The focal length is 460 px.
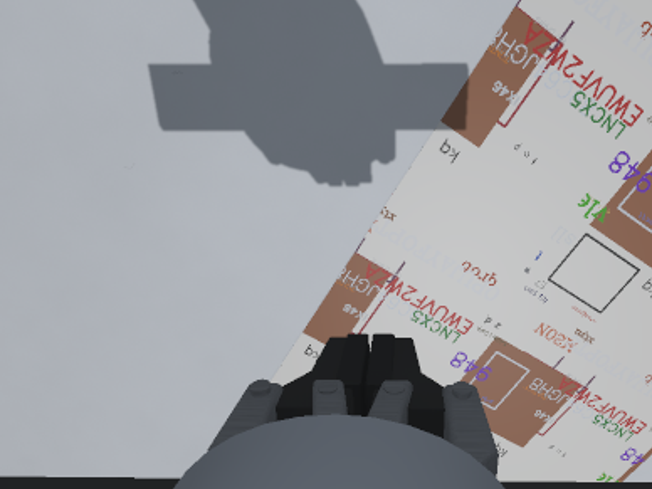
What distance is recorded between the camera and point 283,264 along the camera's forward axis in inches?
8.76

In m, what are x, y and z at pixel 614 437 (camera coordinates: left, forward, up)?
(-0.164, 0.230, -0.111)

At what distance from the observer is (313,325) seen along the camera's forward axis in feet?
0.76

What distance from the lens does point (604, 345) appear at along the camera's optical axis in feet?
0.69

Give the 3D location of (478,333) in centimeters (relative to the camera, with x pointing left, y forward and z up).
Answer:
(-7.8, 22.0, -4.6)

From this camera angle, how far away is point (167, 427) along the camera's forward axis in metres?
0.27

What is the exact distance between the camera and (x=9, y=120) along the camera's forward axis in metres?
0.22

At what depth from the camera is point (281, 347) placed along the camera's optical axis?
23.8 centimetres

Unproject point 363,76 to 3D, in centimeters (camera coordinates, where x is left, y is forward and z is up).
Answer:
(-1.7, 18.9, 6.8)

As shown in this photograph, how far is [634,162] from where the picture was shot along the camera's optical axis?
18.1 cm

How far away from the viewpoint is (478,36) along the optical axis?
17.6 cm

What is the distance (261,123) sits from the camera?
0.20 m
